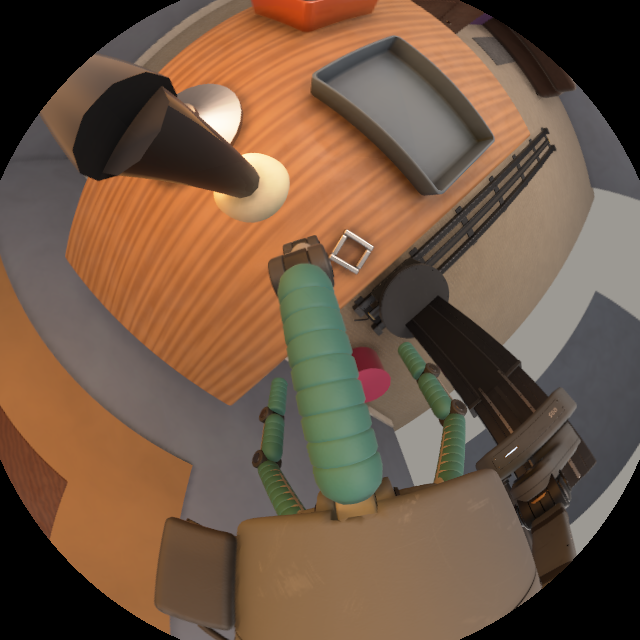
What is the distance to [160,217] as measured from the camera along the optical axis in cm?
25.8

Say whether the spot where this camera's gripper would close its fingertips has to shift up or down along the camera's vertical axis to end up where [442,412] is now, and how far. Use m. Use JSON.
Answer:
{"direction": "down", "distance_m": 0.049}

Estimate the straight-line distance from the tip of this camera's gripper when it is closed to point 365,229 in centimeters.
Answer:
21.4

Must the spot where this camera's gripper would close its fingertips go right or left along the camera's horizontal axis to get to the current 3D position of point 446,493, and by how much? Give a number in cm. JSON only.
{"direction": "right", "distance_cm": 1.6}

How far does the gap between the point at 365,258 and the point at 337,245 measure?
0.162 ft

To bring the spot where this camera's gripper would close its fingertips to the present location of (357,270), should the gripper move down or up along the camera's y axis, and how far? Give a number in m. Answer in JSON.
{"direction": "up", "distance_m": 0.092}

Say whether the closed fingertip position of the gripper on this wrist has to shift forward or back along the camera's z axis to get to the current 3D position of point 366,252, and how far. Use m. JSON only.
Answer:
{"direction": "forward", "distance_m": 0.136}

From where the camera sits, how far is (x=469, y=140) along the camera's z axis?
0.219 metres

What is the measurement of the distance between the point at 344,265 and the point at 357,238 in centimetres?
4.7

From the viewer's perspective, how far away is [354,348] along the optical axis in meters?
1.432

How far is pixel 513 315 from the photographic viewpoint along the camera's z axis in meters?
1.486

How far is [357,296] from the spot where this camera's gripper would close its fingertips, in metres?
1.130

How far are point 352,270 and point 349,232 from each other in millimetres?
61

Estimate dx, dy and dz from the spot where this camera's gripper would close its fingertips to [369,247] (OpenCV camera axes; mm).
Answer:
(66, -126, 132)

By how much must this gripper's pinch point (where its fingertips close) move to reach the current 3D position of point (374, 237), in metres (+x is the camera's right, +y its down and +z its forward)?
(0.078, -0.147, 0.139)

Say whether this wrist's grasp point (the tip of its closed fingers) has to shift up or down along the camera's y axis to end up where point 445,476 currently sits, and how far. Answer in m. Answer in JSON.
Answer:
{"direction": "down", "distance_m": 0.063}

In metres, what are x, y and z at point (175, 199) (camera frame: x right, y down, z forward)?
(-0.239, -0.199, 0.249)

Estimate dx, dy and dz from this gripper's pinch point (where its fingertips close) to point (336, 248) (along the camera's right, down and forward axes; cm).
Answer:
(1.4, -12.1, 12.9)

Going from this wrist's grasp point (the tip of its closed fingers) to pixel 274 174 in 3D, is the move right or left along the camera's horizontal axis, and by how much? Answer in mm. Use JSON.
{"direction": "left", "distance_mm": 37}

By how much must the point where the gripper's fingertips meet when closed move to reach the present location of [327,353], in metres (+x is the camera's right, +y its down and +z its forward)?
(-0.009, -0.006, -0.131)
